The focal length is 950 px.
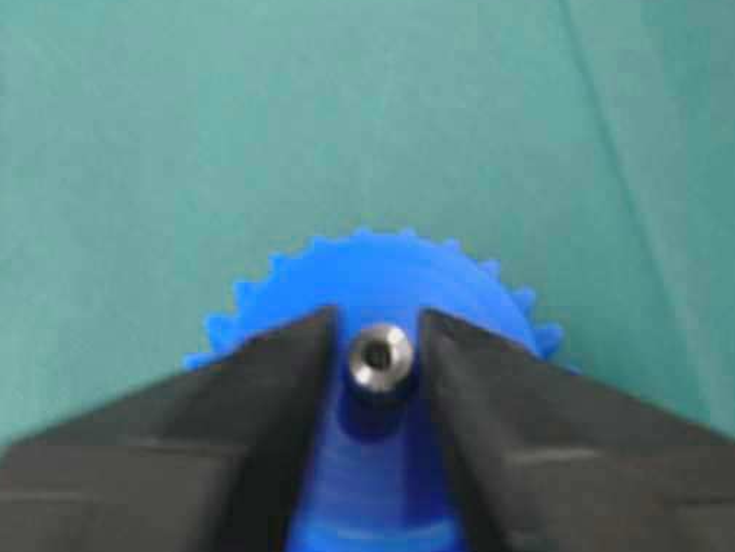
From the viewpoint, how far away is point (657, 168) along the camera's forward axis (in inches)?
9.72

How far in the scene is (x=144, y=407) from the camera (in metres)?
0.10

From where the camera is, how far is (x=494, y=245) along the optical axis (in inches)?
9.26

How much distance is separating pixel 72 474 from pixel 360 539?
0.240 feet

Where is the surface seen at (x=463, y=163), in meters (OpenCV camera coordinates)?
(0.025, -0.029, 0.248)

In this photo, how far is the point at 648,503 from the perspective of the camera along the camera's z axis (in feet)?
0.28

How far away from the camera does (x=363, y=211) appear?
0.789 ft

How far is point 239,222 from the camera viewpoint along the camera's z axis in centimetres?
23.9

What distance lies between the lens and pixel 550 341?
0.18m

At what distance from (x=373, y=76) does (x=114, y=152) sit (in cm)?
7.3

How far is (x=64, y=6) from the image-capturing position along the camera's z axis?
27.7cm

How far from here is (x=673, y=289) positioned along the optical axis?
22.8 centimetres

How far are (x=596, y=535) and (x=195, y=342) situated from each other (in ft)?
0.50

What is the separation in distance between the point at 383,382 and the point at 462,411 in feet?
0.06

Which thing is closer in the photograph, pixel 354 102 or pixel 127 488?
pixel 127 488

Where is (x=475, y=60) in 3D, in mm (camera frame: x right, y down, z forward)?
(30, -60, 266)

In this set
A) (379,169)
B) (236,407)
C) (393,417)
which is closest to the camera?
(236,407)

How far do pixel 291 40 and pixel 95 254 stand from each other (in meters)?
0.08

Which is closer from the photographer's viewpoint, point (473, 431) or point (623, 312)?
point (473, 431)

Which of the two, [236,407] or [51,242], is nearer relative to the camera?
[236,407]

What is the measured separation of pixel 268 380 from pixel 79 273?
13.0 cm

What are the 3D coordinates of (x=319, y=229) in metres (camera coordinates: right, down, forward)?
(-0.012, -0.012, 0.238)

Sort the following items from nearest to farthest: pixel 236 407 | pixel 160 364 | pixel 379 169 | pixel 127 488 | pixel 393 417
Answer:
pixel 127 488
pixel 236 407
pixel 393 417
pixel 160 364
pixel 379 169
